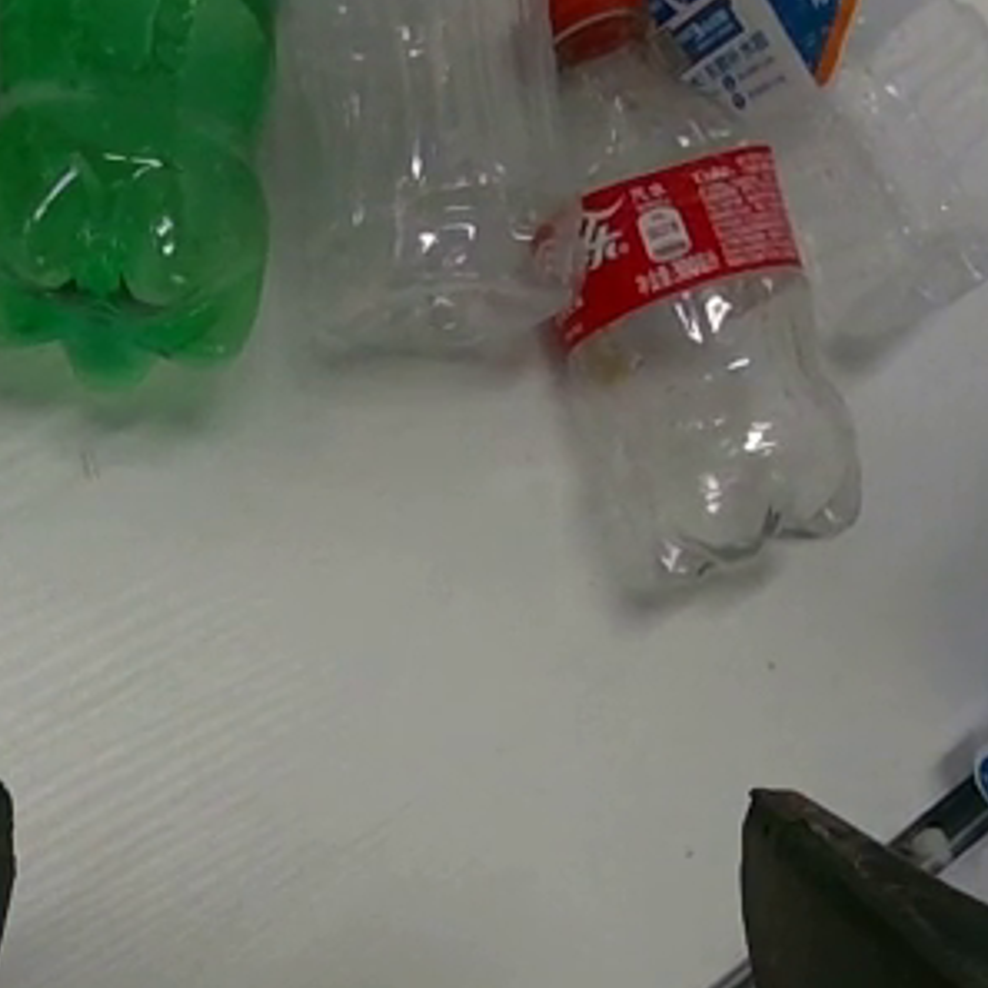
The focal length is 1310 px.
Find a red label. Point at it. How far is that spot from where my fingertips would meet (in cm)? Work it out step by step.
Where the fingertips would meet: at (370, 811), depth ≈ 14.9 cm
Red label: at (683, 227), depth ≈ 31.1 cm
Ahead = object depth − fingertip depth = 31.1 − 14.9 = 16.2 cm
Right of the fingertips ≈ 6.9 cm
Down from the fingertips ≈ -12.1 cm
Distance = √(ahead² + right² + down²) = √(16.2² + 6.9² + (-12.1)²) = 21.4 cm
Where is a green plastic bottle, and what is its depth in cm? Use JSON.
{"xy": [104, 201], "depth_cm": 24.0}
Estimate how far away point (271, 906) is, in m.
0.313
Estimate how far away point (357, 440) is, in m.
0.326
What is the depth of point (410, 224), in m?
0.309
